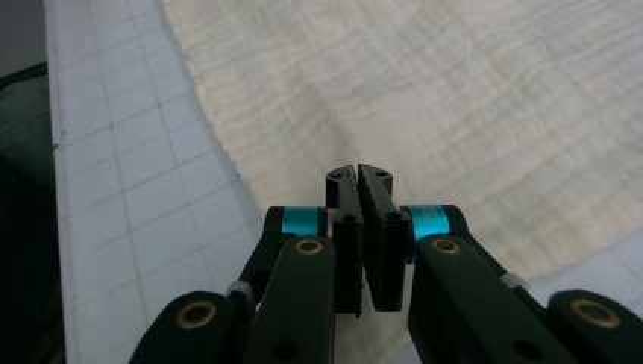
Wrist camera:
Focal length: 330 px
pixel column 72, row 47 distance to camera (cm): 18.5
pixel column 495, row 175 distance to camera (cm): 11.7
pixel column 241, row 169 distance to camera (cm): 13.1
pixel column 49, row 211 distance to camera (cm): 22.8
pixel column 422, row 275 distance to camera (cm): 6.7
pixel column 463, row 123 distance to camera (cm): 12.9
